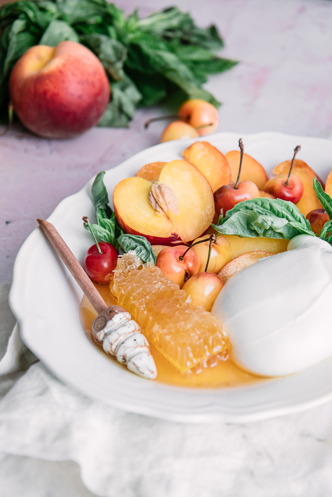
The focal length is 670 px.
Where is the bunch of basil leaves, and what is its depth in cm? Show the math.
Position in the image: (113, 226)
Edges: (91, 187), (153, 263)
Span in pixels = √((153 - 91)² + (263 - 187)²) = 98 px
Actual span ≈ 6.8 cm
Distance from the camera = focal length · actual span / span in pixels = 670 · 6.8 / 98 = 46.5 cm
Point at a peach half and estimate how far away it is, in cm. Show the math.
Position in the image: (165, 205)
Edges: (115, 210), (212, 199)
Span in pixels = √((212 - 115)² + (210 - 199)²) = 98 px
Actual span ≈ 6.9 cm
Distance from the camera = focal length · actual span / span in pixels = 670 · 6.9 / 98 = 47.2 cm
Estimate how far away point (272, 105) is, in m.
0.699
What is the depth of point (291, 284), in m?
0.398
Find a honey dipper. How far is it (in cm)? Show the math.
Position in the image: (108, 317)
Edges: (40, 219), (152, 378)
Span in pixels = √((152 - 40)² + (378 - 219)²) = 194 px
Actual span ≈ 11.3 cm
Distance from the camera = focal length · actual span / span in pixels = 670 · 11.3 / 194 = 39.0 cm
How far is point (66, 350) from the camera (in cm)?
38.8
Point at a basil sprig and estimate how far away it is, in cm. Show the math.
Position in the image: (264, 220)
Edges: (213, 224), (309, 223)
Span in pixels = √((309 - 213)² + (224 - 223)²) = 96 px
Actual span ≈ 6.5 cm
Distance from the camera = focal length · actual span / span in pixels = 670 · 6.5 / 96 = 45.4 cm
